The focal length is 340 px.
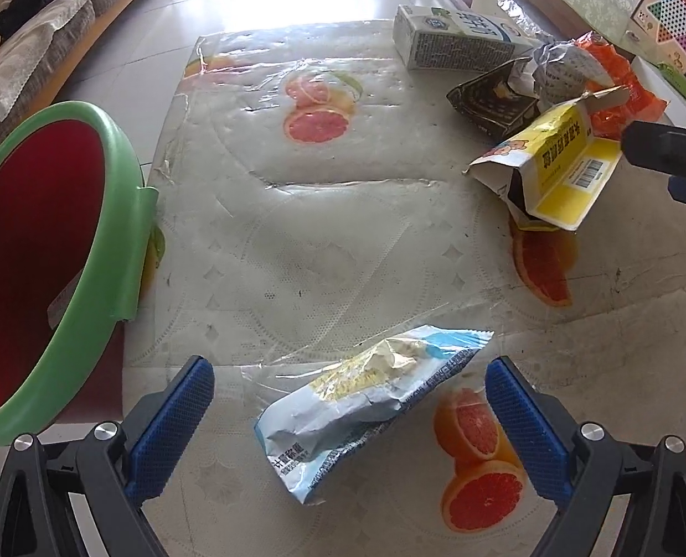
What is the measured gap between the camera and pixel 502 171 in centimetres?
16.2

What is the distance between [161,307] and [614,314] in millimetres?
258

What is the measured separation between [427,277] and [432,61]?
0.18 meters

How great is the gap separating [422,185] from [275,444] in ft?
0.50

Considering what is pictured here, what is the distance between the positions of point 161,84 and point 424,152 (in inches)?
42.31

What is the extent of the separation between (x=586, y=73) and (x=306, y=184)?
22.4 centimetres

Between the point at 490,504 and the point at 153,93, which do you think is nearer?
the point at 490,504

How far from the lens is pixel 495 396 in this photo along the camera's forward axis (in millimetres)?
103

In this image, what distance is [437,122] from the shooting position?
0.21 meters

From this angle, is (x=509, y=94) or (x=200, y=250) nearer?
(x=200, y=250)

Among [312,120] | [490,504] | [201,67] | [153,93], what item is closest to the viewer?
[490,504]

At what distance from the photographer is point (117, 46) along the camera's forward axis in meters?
1.00

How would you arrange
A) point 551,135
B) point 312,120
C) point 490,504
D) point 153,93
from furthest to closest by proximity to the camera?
point 153,93 > point 312,120 > point 551,135 > point 490,504

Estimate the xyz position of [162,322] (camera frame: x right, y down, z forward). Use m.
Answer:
(-0.091, 0.023, 0.154)

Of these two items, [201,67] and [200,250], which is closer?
[200,250]

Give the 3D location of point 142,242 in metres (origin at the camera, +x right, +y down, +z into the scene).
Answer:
(-0.105, -0.018, 0.156)

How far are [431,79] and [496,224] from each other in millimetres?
131

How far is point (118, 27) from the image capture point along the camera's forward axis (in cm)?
108.2

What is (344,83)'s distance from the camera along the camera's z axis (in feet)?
0.71

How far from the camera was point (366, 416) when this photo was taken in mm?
115

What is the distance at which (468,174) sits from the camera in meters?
0.19

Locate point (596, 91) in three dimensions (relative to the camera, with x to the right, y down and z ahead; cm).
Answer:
(18.8, -13.7, 17.1)

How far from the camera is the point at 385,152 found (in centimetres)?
19.4
